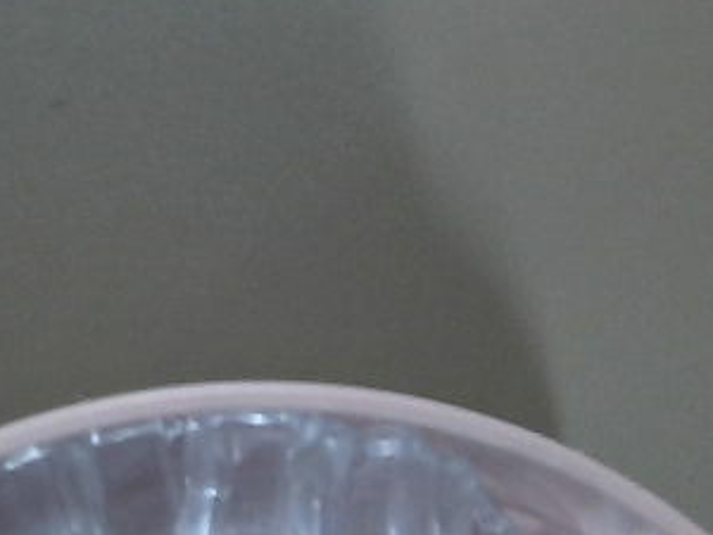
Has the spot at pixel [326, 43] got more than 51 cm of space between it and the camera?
nope

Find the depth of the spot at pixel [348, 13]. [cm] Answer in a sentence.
In this image, the depth of the spot at pixel [348, 13] is roughly 24.0 cm.

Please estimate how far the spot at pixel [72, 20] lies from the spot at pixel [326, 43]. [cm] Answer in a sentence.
The spot at pixel [326, 43] lies at a distance from the spot at pixel [72, 20] of about 5.5 cm.

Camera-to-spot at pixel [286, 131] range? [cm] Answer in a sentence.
The spot at pixel [286, 131] lies at roughly 23.9 cm from the camera.

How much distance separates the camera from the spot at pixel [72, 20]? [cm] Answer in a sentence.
The image puts the spot at pixel [72, 20] at a depth of 22.8 cm.

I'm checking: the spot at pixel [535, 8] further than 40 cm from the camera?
nope

